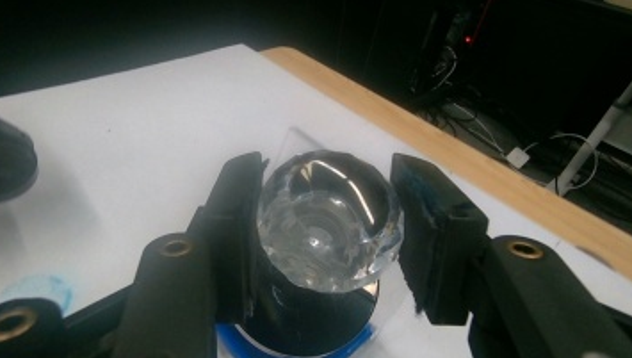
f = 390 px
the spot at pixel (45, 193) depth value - 12.9 in
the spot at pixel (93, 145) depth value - 15.1 in
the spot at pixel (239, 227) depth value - 3.0 in
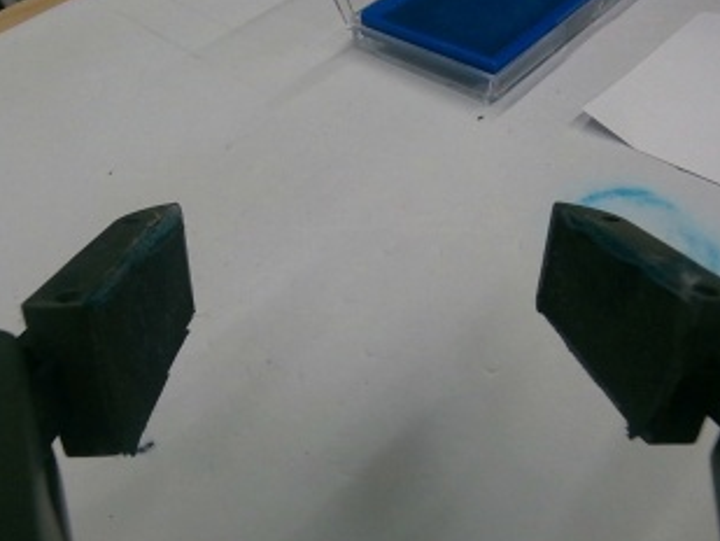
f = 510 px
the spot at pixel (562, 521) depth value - 4.9 in
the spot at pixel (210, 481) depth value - 5.4 in
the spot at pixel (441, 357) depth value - 6.0 in
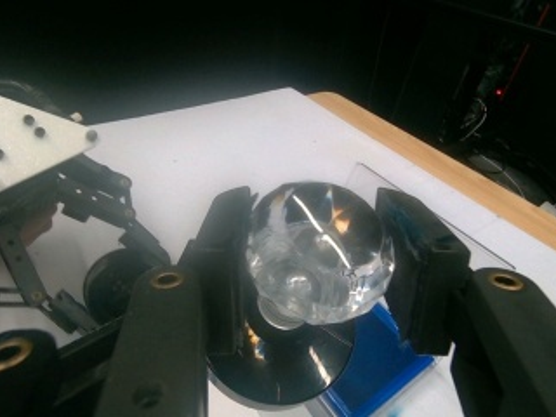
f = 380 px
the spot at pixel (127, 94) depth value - 40.3 in
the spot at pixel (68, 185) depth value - 9.3 in
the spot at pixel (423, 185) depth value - 17.9 in
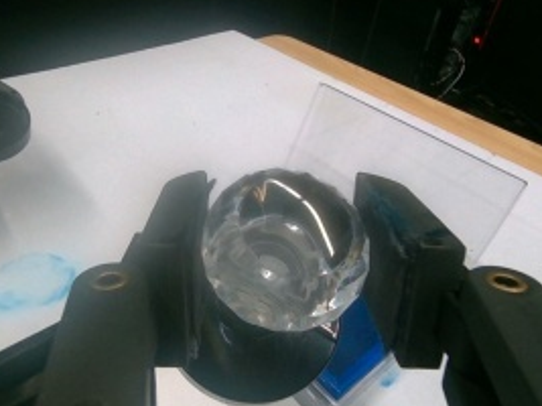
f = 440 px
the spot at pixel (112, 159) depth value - 14.1 in
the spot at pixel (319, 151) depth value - 11.7 in
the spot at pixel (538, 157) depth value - 18.2 in
